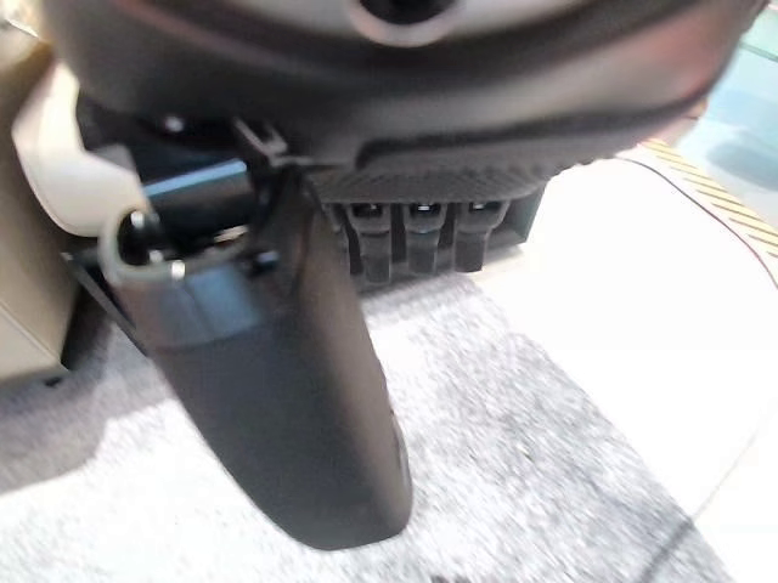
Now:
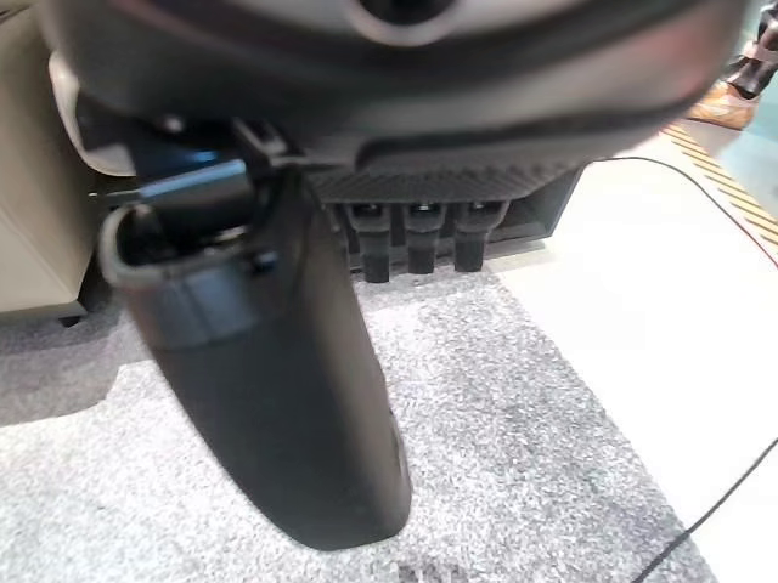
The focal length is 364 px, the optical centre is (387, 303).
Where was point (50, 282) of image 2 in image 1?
[29, 346]
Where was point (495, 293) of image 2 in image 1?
[479, 304]
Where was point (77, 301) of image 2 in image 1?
[58, 362]
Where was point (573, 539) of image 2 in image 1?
[581, 543]
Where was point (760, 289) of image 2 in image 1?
[730, 271]
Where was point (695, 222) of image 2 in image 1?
[661, 213]
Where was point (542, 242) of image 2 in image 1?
[519, 248]
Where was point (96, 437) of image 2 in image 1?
[89, 499]
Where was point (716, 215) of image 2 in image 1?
[679, 204]
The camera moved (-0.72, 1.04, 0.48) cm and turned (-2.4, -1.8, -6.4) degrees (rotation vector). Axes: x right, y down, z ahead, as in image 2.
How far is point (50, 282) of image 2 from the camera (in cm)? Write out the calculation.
Same point in image 1: (29, 346)
Lens distortion: small
Without the rotation = (29, 346) rotated by (2.4, 1.8, 6.4) degrees = (50, 291)
Disparity in y = 291 − 282 = 9 px, too small to triangulate
Depth ≈ 43.2 cm
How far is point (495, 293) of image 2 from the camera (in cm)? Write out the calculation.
Same point in image 1: (479, 304)
Lens distortion: small
Without the rotation = (479, 304) rotated by (2.4, 1.8, 6.4) degrees = (491, 300)
Disparity in y = 300 − 293 = 7 px, too small to triangulate
Depth ≈ 60.5 cm
